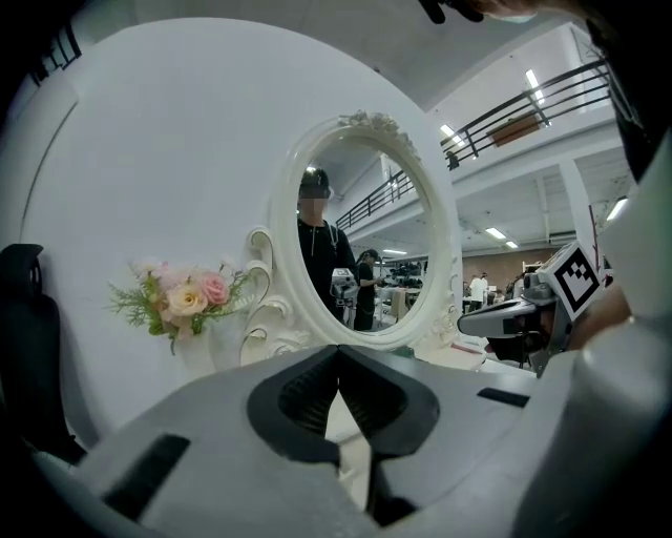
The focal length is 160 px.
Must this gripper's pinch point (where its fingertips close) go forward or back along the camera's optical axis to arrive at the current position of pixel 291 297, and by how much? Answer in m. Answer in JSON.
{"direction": "forward", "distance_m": 0.166}

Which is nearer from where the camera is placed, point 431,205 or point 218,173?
point 218,173

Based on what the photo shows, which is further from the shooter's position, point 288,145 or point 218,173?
point 288,145

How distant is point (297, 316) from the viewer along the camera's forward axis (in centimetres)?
28.1

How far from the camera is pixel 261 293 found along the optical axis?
0.265 meters

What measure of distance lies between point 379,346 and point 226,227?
15.92 inches

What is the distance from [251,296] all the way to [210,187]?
23.2 cm

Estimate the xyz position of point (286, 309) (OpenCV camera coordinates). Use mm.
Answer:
(-89, 76, 274)

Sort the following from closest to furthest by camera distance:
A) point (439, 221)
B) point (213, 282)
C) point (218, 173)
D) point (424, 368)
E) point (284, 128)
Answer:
point (424, 368) → point (213, 282) → point (218, 173) → point (284, 128) → point (439, 221)

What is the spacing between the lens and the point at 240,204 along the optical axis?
0.266 m

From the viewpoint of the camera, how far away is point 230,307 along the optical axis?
0.181 m

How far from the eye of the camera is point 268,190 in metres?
0.283

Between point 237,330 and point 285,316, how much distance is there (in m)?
0.113

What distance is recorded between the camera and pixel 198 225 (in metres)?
0.236

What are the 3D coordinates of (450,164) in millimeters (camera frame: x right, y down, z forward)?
(2252, -2011, 2361)

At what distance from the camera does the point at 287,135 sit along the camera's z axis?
0.987ft

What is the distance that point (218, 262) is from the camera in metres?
0.248

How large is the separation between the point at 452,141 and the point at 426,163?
3.323m

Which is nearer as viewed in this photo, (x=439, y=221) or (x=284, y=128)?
(x=284, y=128)

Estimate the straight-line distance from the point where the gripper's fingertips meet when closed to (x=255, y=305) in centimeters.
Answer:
21.2

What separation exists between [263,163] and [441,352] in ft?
2.369

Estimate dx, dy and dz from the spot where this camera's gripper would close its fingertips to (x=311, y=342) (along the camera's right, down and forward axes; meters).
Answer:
(-0.056, 0.095, 0.185)

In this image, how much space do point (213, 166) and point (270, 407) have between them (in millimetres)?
399

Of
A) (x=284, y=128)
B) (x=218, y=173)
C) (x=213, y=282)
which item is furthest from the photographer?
(x=284, y=128)

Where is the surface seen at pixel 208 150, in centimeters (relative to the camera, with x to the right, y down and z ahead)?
(-27.4, -25.2, 23.9)

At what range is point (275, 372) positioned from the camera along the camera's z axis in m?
0.064

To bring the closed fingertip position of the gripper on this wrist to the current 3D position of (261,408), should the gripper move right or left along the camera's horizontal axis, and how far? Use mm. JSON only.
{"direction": "left", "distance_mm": 34}
